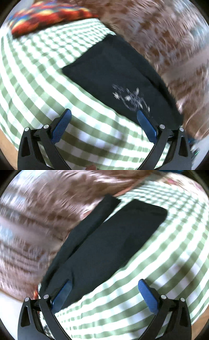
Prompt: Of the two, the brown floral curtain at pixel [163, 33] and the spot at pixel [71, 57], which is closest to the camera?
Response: The spot at pixel [71, 57]

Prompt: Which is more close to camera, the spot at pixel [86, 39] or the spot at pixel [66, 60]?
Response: The spot at pixel [66, 60]

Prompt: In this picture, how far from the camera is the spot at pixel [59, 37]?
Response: About 0.150 m

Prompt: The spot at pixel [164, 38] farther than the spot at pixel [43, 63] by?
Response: About 0.160 m

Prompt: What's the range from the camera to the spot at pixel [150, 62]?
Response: About 0.390 m

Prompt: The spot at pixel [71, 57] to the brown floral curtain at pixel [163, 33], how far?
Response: About 0.428 m

